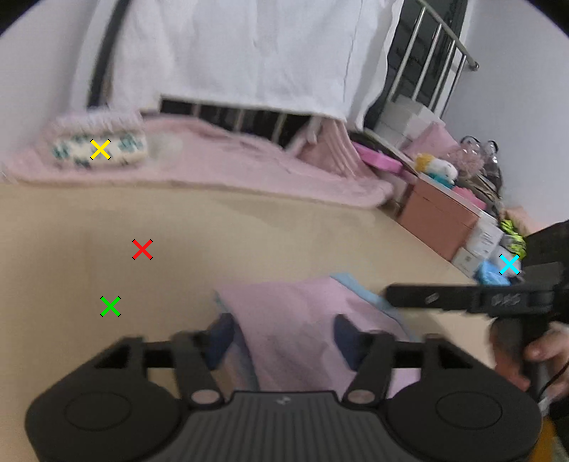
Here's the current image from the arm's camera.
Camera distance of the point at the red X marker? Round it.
By my estimate, the point at the red X marker is 0.24m from the camera.
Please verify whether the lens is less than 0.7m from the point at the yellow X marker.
Yes.
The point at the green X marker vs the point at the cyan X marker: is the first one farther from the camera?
No.
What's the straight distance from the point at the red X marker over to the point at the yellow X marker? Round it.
A string stretched from the point at the red X marker to the point at the yellow X marker would measure 0.23m.
